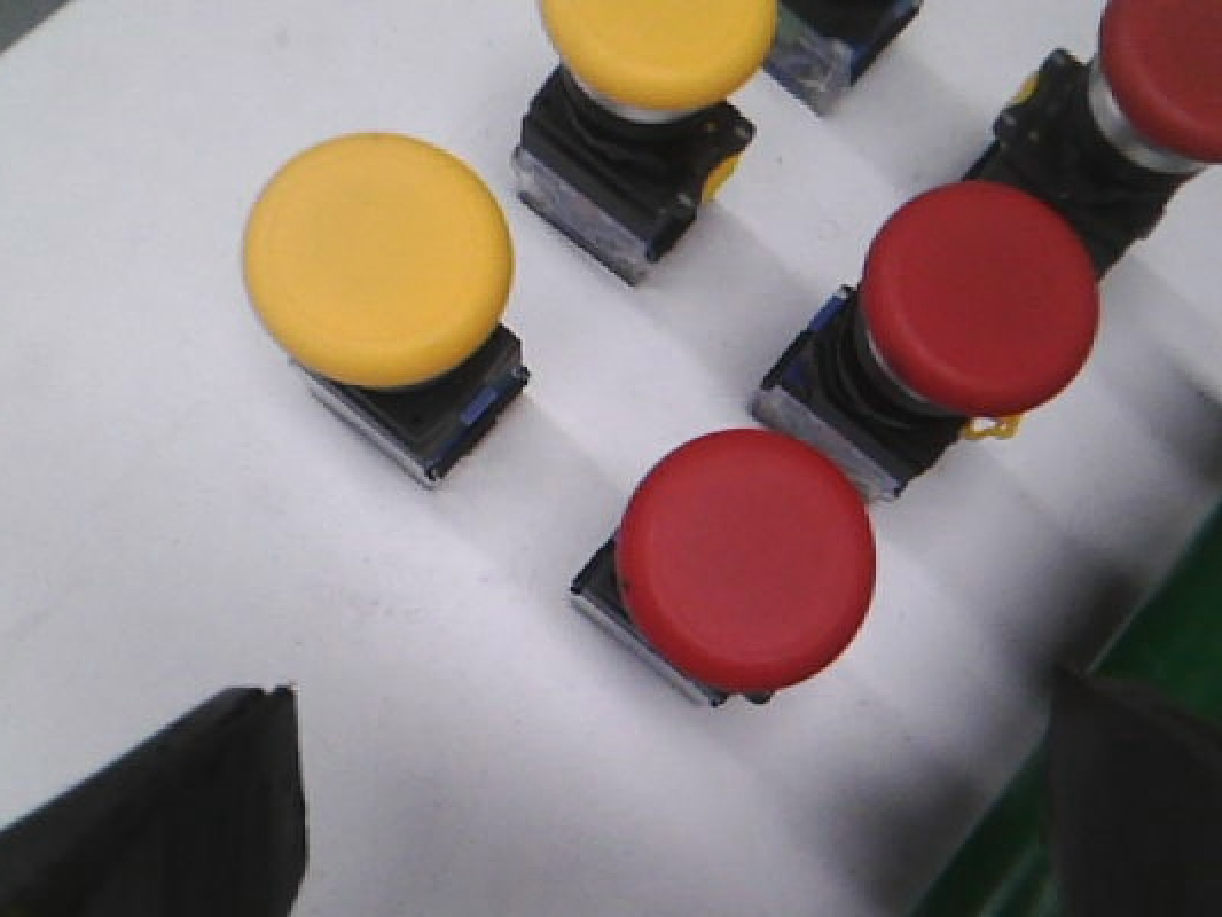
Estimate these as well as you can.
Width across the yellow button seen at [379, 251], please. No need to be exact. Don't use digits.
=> Four centimetres
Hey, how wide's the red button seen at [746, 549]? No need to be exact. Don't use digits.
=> Four centimetres
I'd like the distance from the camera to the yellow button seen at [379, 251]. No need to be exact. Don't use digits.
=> Sixteen centimetres
